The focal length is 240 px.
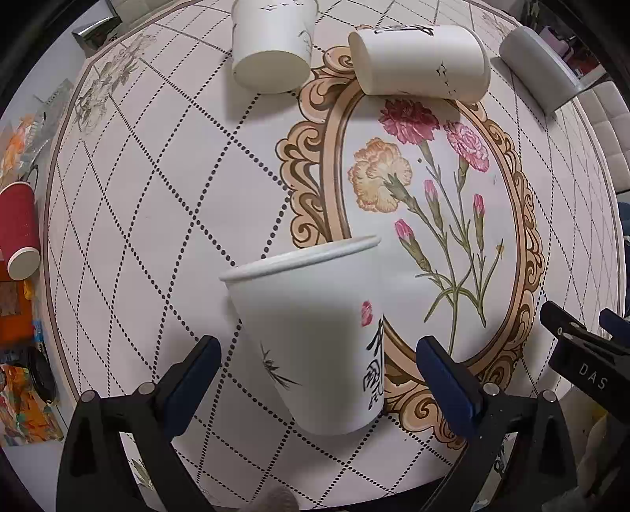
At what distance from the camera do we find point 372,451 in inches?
5.83

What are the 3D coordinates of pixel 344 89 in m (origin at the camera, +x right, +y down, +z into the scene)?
(0.022, -0.136, 0.150)

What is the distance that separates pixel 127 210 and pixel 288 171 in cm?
13.7

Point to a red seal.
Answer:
[367,314]

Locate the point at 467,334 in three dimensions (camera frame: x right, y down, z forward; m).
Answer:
(0.111, 0.050, 0.149)

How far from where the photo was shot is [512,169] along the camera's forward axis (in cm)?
14.8

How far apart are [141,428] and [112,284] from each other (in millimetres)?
162

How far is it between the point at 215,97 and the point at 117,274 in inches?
6.55

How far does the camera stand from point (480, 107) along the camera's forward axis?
150 mm

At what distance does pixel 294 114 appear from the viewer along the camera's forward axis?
150 millimetres

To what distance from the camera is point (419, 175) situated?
0.15 metres

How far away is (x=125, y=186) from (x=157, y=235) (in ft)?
0.21

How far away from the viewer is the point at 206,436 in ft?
0.49

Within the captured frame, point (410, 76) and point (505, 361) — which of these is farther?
point (505, 361)

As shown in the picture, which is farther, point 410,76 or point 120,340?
point 120,340

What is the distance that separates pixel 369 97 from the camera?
150 mm

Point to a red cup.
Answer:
(17,232)

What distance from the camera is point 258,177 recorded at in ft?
0.49
